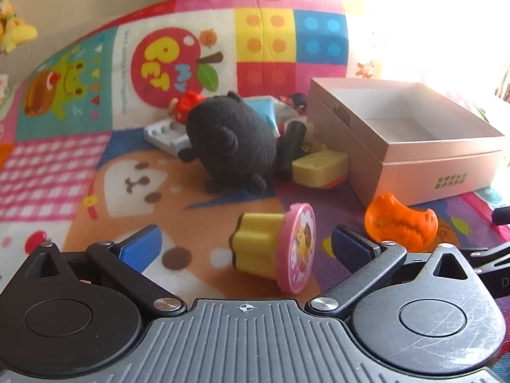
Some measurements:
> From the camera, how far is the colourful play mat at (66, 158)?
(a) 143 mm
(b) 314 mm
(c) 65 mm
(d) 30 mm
b
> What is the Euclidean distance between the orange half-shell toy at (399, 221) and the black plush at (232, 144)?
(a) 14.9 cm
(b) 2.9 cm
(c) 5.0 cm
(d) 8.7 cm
a
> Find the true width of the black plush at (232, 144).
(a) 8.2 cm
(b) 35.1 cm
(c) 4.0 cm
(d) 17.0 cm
a
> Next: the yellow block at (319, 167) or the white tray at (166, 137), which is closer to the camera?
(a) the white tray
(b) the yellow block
b
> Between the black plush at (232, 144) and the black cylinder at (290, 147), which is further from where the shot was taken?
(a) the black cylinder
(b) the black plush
a
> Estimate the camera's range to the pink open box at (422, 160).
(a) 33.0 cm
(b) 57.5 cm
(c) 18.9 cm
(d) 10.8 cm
c
